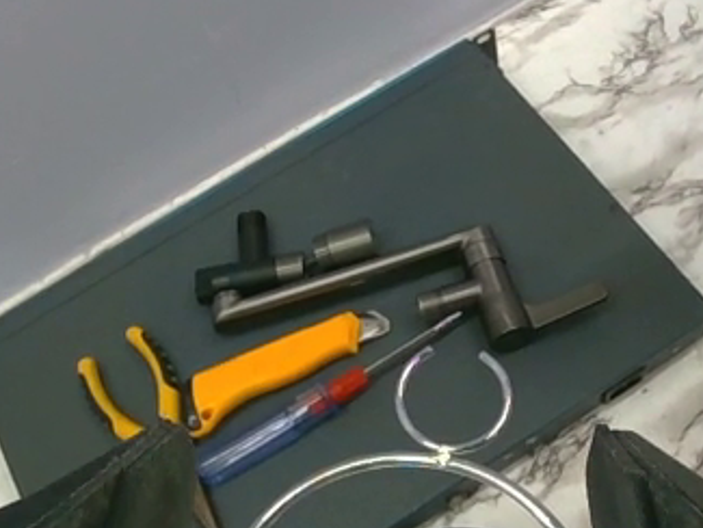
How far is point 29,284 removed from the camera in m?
0.70

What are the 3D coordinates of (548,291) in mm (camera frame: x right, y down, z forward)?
(129, 18, 548)

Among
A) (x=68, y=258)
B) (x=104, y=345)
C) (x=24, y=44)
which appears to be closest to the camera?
(x=24, y=44)

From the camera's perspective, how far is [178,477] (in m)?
0.14

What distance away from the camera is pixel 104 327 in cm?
60.8

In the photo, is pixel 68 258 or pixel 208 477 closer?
pixel 208 477

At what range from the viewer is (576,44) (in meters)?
0.69

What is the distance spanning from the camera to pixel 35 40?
555mm

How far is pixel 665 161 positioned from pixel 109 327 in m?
0.42

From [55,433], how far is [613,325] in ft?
1.23

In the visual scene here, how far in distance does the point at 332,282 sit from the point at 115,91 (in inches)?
8.04

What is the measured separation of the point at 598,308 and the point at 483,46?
0.24 m

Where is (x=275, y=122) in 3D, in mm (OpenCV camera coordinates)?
(-60, -113, 703)

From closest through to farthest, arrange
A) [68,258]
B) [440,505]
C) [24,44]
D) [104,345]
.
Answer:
[440,505] → [24,44] → [104,345] → [68,258]

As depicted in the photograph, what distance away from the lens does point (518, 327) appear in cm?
51.1

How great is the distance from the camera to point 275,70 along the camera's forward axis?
2.186 feet

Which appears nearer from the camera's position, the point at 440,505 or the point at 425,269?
the point at 440,505

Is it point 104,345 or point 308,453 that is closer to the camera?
point 308,453

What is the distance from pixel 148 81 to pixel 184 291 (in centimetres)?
14.9

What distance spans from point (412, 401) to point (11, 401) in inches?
10.98

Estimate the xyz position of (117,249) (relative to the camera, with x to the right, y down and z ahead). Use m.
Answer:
(-0.170, -0.009, 0.640)

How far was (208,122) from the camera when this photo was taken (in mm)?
670

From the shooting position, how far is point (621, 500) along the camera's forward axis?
11.9cm
